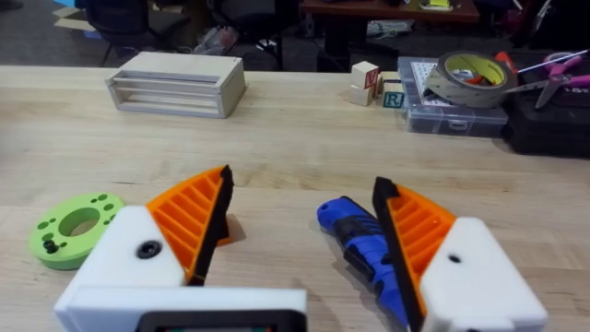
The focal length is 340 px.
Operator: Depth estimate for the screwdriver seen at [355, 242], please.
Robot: I'd estimate 30.5 centimetres.
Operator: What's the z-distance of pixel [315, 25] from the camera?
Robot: Looks like 317.4 centimetres.
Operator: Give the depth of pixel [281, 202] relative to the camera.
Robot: Somewhere near 38.5 centimetres.
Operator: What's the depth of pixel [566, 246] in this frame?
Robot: Maybe 33.6 centimetres.
